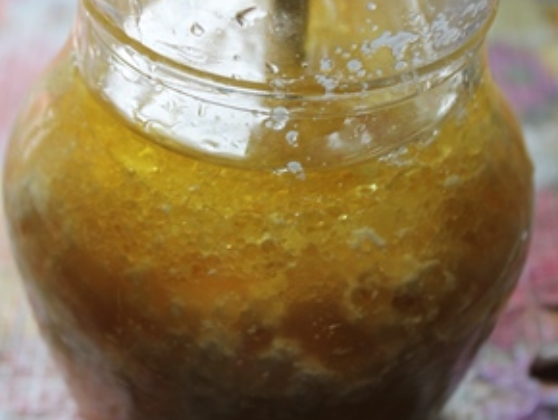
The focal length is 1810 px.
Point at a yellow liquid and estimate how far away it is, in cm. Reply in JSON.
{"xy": [260, 295], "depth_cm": 38.5}
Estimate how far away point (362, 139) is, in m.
0.39
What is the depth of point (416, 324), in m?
0.40
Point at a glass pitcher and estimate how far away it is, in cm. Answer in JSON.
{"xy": [270, 120], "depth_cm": 38.8}
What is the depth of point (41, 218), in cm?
41.0
